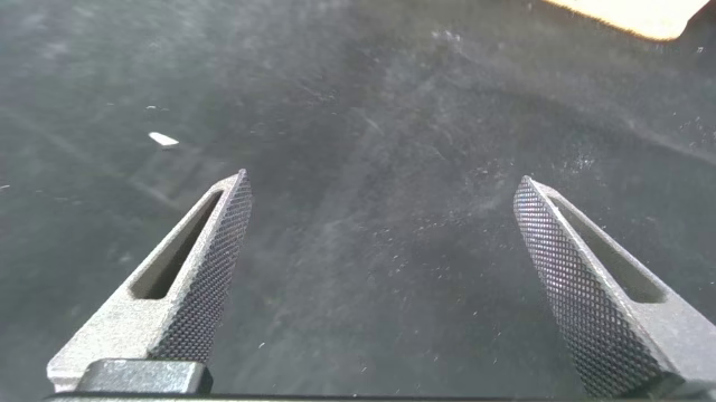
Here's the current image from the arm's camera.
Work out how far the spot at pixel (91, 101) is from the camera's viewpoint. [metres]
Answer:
0.285 metres
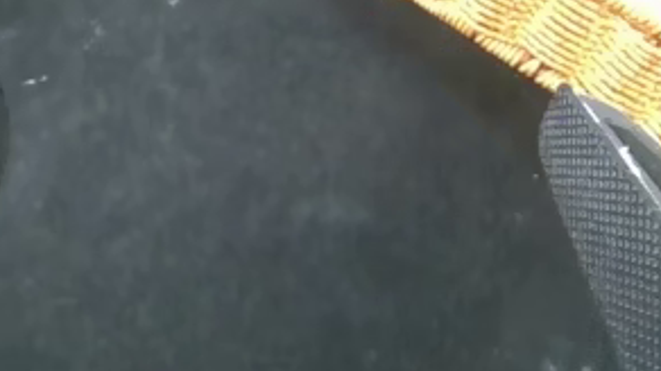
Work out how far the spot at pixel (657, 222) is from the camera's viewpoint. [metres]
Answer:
0.101 metres
